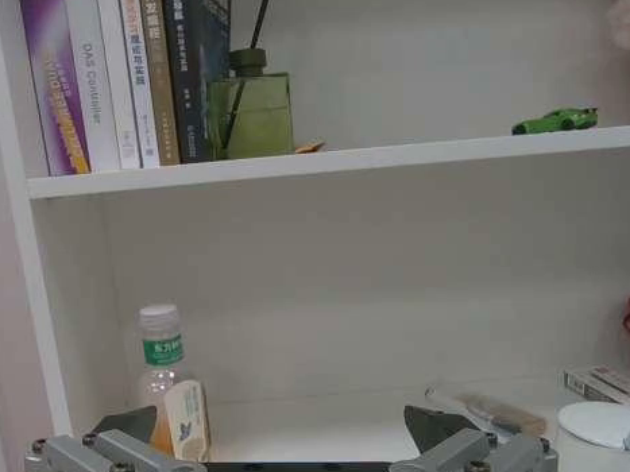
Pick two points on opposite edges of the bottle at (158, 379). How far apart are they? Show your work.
Real span: about 5.1 cm
Edge pixels: (139, 379), (186, 379)
Apparent span = 186 - 139 = 47 px
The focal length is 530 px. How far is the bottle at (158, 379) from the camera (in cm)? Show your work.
Distance from the camera = focal length * real span / apparent span = 530 * 5.1 / 47 = 57.5 cm
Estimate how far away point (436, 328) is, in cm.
76.8
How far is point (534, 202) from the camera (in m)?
0.726
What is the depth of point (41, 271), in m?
0.501
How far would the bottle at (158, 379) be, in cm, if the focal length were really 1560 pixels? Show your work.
Distance from the camera = focal length * real span / apparent span = 1560 * 5.1 / 47 = 169.3 cm
